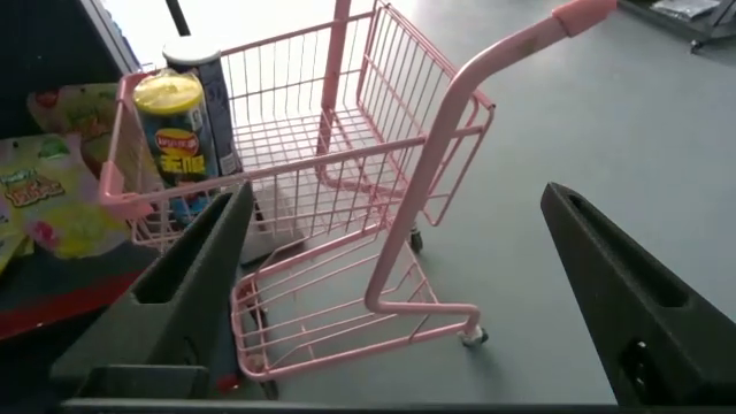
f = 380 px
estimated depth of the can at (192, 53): 47 cm
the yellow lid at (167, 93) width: 7 cm
